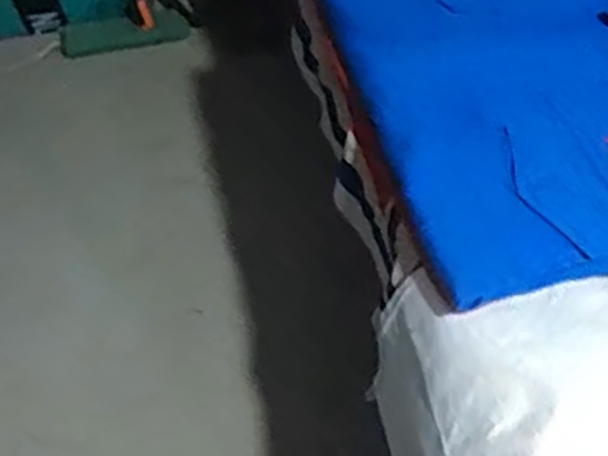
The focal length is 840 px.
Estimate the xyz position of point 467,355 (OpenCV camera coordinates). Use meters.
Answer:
(0.098, 0.076, 0.493)

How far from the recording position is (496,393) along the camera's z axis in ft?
1.553

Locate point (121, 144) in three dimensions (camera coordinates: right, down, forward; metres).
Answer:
(-0.254, -0.120, 1.278)

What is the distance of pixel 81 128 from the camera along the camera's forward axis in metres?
1.281

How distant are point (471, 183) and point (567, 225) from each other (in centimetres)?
6.8

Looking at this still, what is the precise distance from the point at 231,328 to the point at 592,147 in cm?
49.9

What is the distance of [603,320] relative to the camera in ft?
1.603

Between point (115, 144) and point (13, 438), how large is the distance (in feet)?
1.662

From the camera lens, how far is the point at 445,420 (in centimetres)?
48.7

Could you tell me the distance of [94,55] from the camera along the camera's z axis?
1.250 meters

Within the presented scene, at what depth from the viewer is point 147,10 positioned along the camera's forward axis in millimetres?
1234

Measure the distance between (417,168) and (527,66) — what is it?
0.414ft

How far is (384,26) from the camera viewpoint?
63.3cm

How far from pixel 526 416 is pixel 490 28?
315 mm

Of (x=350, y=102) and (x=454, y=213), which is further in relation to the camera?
(x=350, y=102)

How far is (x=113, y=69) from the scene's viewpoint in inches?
49.10

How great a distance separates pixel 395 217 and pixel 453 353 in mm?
108

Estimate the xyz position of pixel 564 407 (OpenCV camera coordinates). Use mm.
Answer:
(148, 102, 461)

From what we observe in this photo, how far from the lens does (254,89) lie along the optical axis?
4.631 feet

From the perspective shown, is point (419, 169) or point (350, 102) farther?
point (350, 102)
